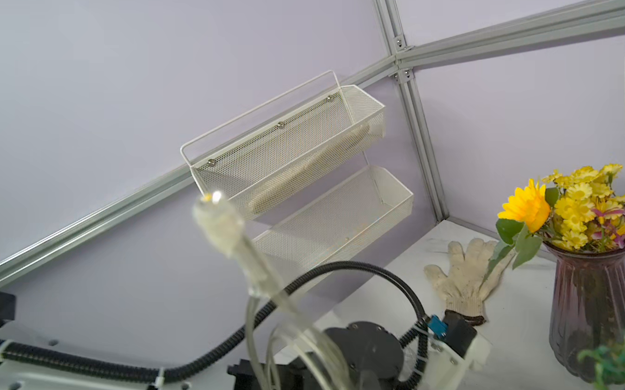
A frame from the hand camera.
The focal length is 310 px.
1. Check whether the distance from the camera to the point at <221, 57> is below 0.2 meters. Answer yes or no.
No
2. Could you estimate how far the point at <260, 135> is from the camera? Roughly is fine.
About 61 centimeters
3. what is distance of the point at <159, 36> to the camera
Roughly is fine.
About 55 centimeters
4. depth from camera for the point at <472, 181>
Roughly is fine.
About 68 centimeters
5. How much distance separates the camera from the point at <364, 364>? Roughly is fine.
About 23 centimeters
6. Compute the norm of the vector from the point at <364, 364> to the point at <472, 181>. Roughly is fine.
About 58 centimeters
